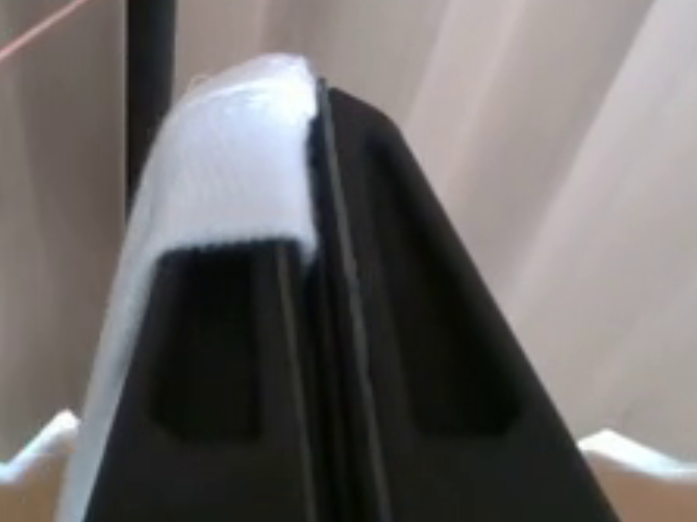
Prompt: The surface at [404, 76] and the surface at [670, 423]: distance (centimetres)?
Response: about 82.5 centimetres

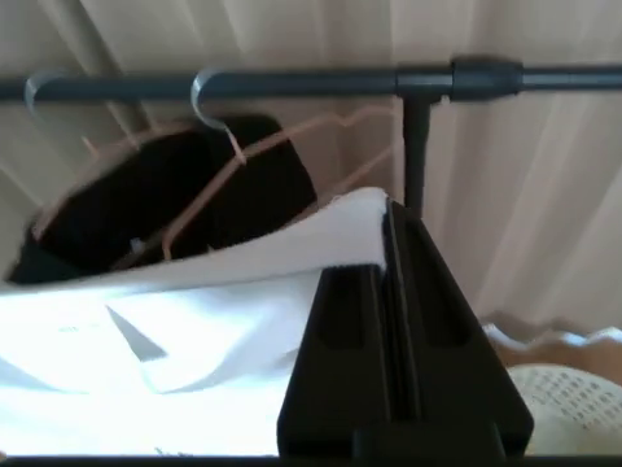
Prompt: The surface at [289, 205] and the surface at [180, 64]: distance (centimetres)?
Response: about 26.4 centimetres

